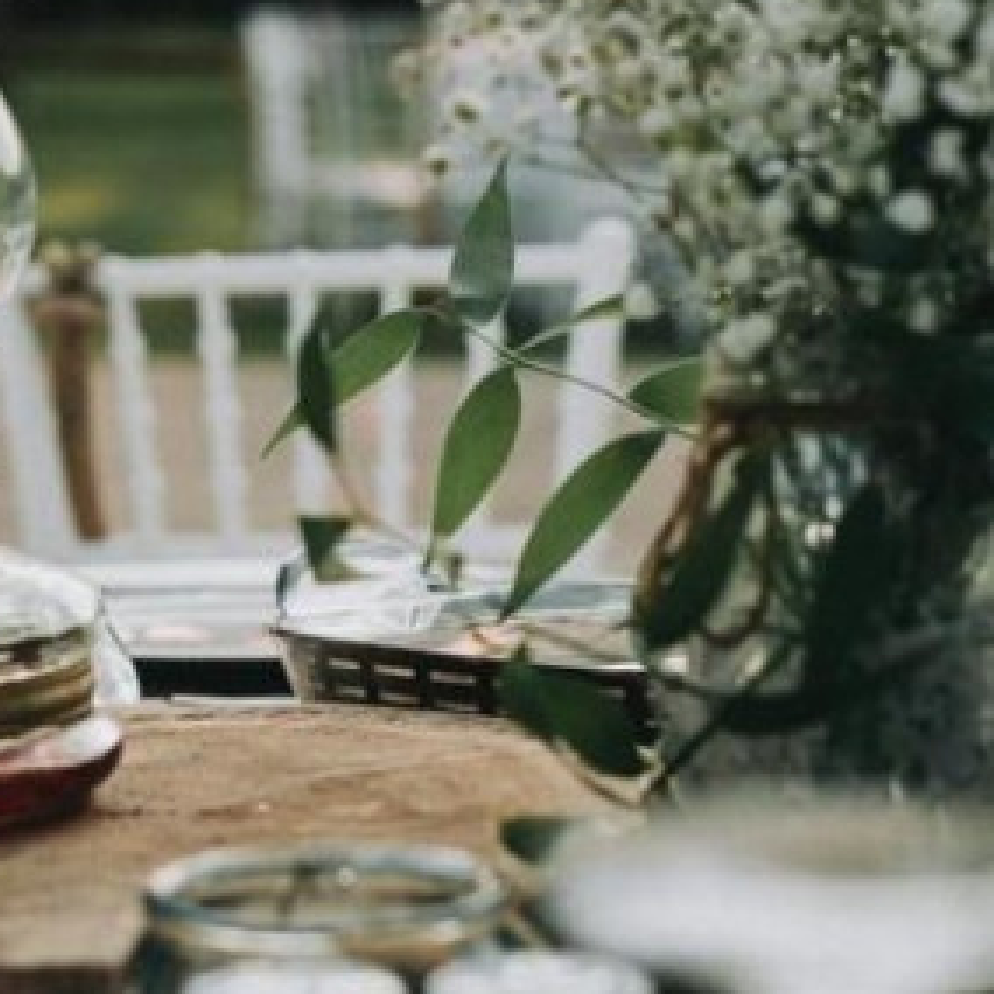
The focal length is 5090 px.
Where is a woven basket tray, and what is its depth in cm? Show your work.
Pixel: (453, 659)
Edges: (285, 666), (635, 659)
Size in pixels = √((635 − 285)² + (666 − 659)²) = 350 px
Physical size ≈ 11.0 cm
Distance from the camera = focal length × physical size / size in pixels = 5090 × 11.0 / 350 = 160.0 cm
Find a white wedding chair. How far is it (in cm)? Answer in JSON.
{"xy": [232, 386], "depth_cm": 296.6}
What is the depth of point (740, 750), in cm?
129.7
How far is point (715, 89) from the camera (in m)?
1.31
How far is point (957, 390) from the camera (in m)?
1.27
